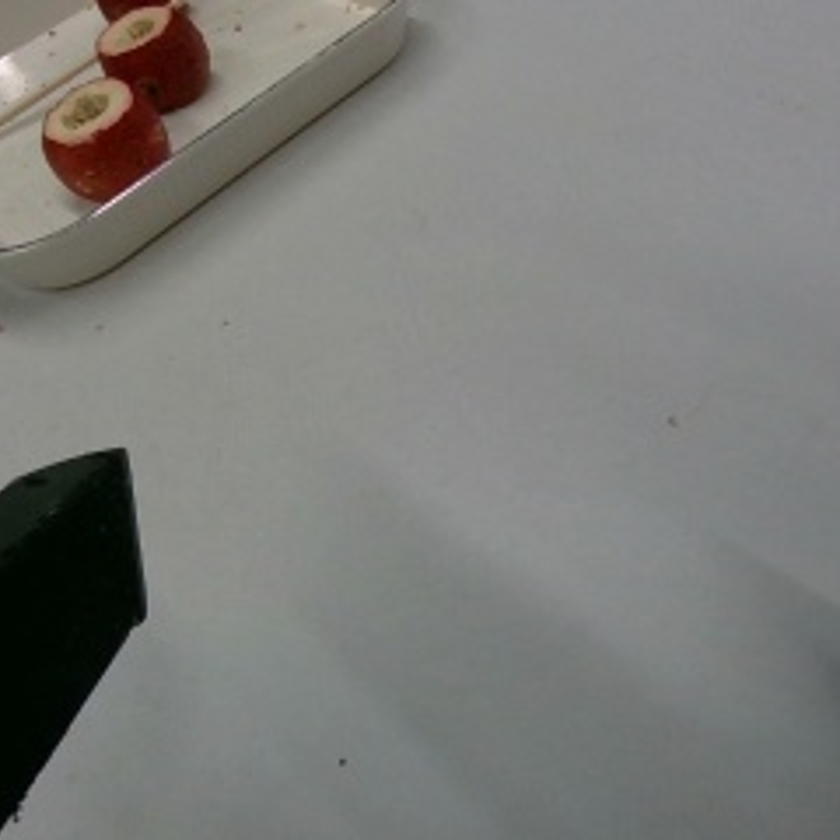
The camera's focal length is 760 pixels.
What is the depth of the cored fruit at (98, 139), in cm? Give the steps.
True span ≈ 2.8 cm
Opposite edges: (57, 169), (148, 104)
Span in the image = √((148 - 57)² + (169 - 104)²) = 112 px
Depth = focal length · true span / span in the image = 760 · 2.8 / 112 = 19.0 cm
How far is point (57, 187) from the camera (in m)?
0.21
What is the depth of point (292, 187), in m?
0.19
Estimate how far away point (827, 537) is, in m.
0.12
